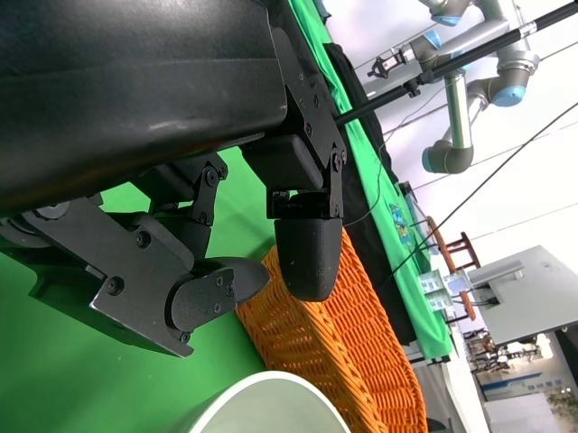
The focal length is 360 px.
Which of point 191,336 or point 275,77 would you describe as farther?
point 191,336

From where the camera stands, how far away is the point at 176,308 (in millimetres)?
90

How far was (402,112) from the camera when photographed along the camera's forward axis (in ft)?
5.68

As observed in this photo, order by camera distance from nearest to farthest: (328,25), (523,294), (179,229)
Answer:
(179,229) → (523,294) → (328,25)

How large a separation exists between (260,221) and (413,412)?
296mm

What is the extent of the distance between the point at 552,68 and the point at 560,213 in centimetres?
67.0

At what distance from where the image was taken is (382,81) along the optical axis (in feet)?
4.60

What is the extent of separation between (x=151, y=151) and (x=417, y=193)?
1934 millimetres

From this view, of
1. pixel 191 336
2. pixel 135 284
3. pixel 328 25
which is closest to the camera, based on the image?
pixel 135 284

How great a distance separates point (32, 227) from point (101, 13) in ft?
0.13

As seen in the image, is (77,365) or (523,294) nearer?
(77,365)

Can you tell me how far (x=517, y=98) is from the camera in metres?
1.39

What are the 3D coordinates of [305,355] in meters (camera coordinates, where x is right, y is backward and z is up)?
(0.008, -0.290, -0.114)

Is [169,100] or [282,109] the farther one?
[282,109]

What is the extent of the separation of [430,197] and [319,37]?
3.811 ft

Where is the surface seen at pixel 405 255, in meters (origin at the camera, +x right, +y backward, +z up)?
(0.287, -0.921, -0.100)

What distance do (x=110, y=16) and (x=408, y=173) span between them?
1.88 metres

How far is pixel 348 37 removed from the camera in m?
1.60

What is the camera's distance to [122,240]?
0.258 feet

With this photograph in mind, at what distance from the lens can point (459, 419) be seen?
38.57 inches

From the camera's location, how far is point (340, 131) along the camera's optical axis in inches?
33.18

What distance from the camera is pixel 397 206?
1.05 meters

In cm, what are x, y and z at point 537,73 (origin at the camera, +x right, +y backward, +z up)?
(107.7, -154.3, 64.1)
